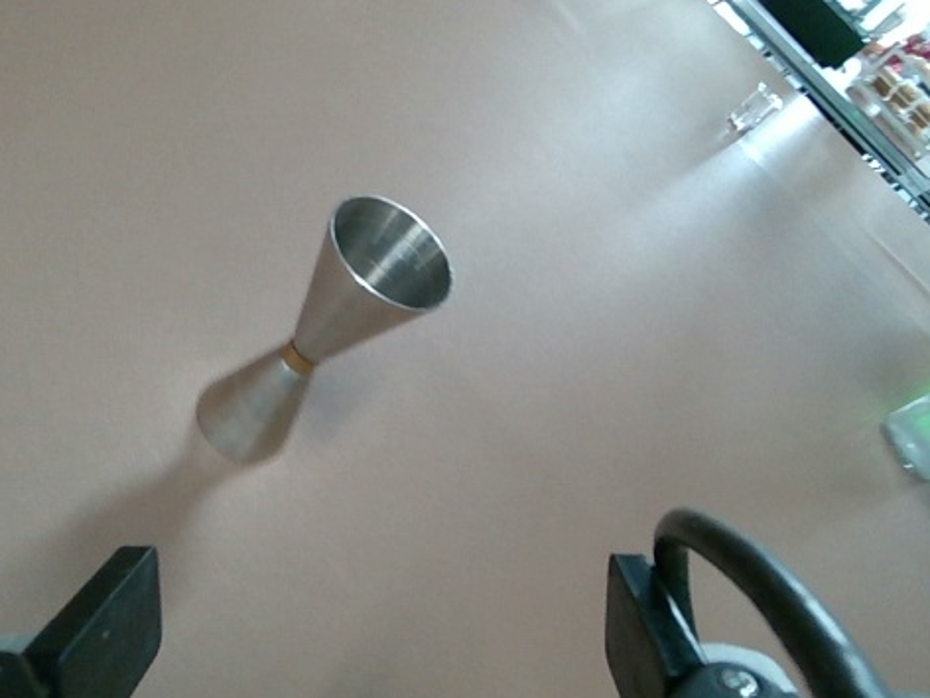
How far does the jigger at 353,312 lie from the point of view of this shot?
Answer: The distance between the camera and the jigger at 353,312 comes out to 246 mm.
gripper axis vs the jigger at 353,312: inside 30 mm?
Answer: no
